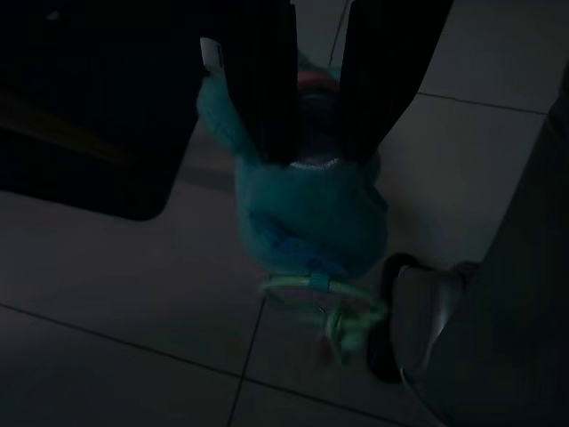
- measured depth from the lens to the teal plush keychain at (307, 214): 9.7 cm
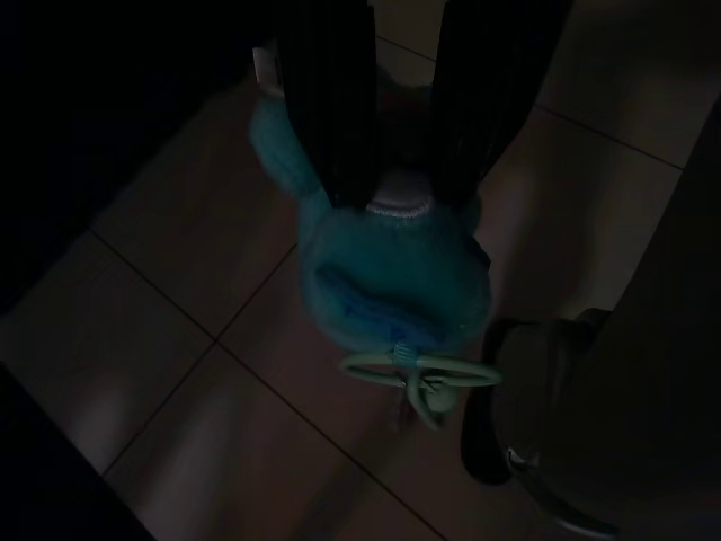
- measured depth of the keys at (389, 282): 9.6 cm
